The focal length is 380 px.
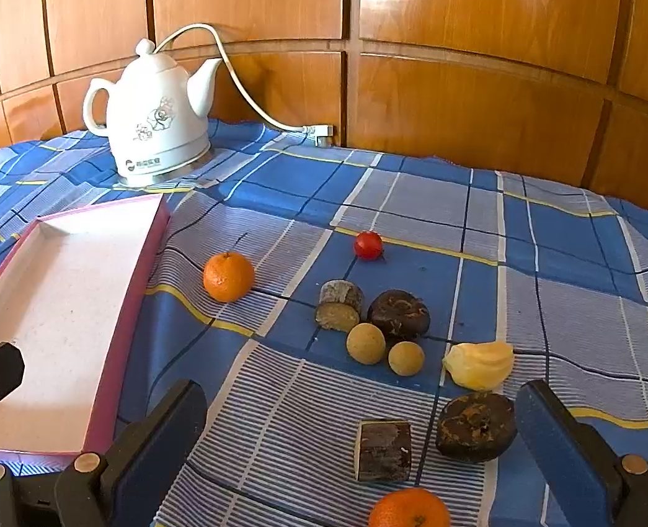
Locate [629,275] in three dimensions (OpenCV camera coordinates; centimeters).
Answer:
(32.7, 1.1, 31.3)

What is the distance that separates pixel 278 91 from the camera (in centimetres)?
56.2

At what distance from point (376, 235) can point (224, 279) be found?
0.139 meters

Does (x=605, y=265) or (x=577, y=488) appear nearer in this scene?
(x=577, y=488)

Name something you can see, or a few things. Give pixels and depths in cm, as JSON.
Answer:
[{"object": "small red fruit", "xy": [369, 245], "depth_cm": 33.4}, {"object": "dark round fruit", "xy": [475, 424], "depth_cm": 18.2}, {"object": "dark cut chunk", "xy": [384, 450], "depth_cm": 16.8}]

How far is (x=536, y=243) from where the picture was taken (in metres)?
0.357

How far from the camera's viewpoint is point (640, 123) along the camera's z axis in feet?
1.244

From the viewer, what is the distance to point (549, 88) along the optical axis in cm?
41.6

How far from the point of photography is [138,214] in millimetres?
388

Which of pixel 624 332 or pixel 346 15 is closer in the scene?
pixel 624 332

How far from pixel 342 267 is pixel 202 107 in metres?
0.312

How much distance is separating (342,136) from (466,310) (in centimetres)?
38.2

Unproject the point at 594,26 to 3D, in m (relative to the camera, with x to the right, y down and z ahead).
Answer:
(0.347, -0.320, 0.335)

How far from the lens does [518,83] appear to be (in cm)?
43.0

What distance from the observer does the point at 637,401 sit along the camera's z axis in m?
0.197

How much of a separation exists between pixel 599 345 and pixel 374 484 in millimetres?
215

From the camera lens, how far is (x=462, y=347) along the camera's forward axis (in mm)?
224

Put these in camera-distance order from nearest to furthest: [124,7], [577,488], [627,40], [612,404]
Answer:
[577,488], [612,404], [627,40], [124,7]
